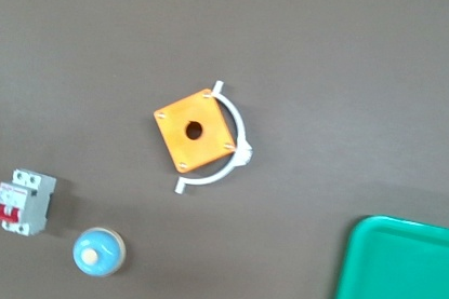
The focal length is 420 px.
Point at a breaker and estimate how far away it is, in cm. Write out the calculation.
Location: (23, 201)
Endpoints: (15, 232), (31, 171)
Size in the image = √((31 − 15)² + (232 − 171)²) = 63 px
Real size ≈ 7.9 cm
Distance from the camera = focal length × real size ÷ size in the image = 420 × 7.9 ÷ 63 = 52.7 cm
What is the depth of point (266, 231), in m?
0.554
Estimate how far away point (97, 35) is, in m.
0.551
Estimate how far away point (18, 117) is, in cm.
56.5
